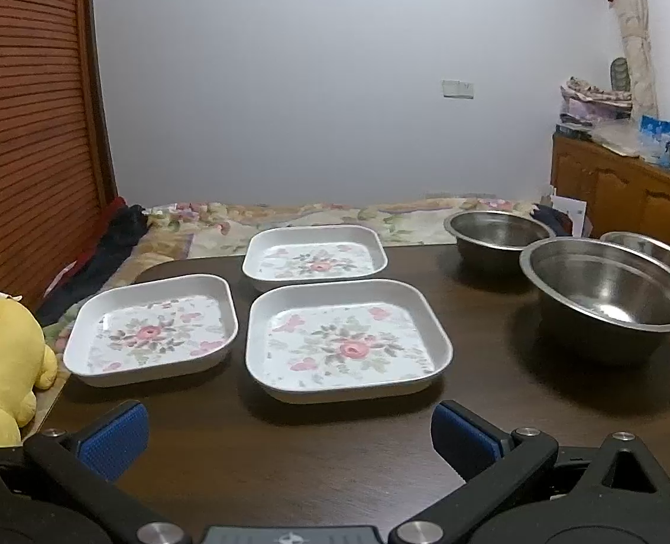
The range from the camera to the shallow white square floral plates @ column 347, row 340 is 346mm.
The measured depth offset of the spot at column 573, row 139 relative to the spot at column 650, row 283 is 1599mm.
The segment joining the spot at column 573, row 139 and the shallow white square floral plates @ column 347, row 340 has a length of 2133mm.
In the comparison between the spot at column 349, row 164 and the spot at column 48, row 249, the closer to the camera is the spot at column 48, row 249.
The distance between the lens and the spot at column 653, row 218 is 1390mm.
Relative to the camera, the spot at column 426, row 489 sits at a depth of 215mm.
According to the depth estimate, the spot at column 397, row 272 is 465mm from the camera.
